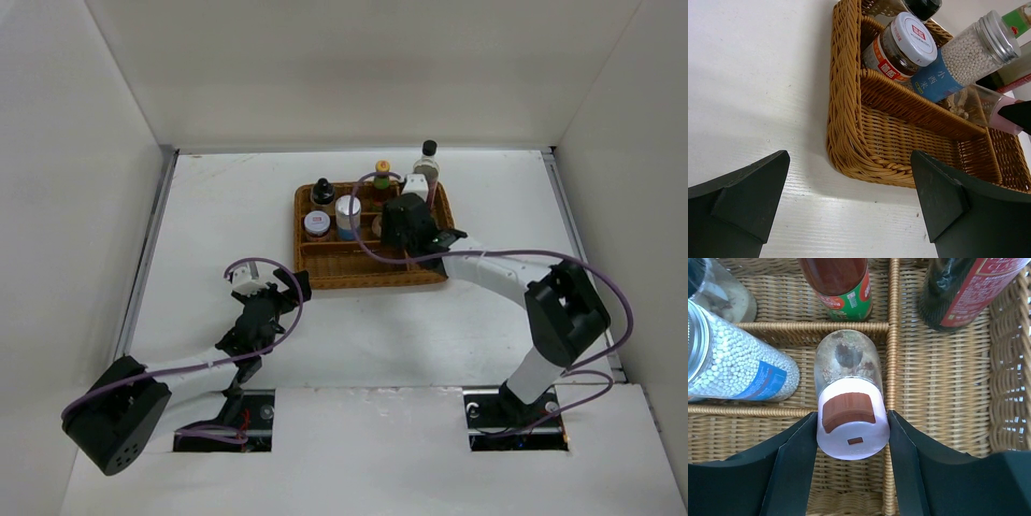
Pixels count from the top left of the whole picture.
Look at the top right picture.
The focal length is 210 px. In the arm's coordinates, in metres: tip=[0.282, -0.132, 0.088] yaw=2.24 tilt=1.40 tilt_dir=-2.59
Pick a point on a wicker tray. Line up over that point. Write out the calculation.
Wicker tray: at (849, 108)
Going straight down, the gripper lands at: (805, 178)
Gap right in the picture ≈ 0.009 m
Gap up in the picture ≈ 0.052 m
Picture right, in the arm's axes = (cos(yaw), sin(yaw)) = (cos(2.24), sin(2.24)) = (-0.620, 0.784)
Picture up, in the arm's axes = (-sin(yaw), cos(yaw)) = (-0.784, -0.620)
Move = gap right × picture right + gap up × picture up = 0.009 × (-0.620, 0.784) + 0.052 × (-0.784, -0.620) = (-0.046, -0.025) m
New position = tip + move = (0.282, -0.132) + (-0.046, -0.025) = (0.236, -0.157) m
Distance to move = √((-0.046)² + (-0.025)²) = 0.052 m
Lined up before the move (within 0.02 m)? 0.052 ≥ 0.02, so no
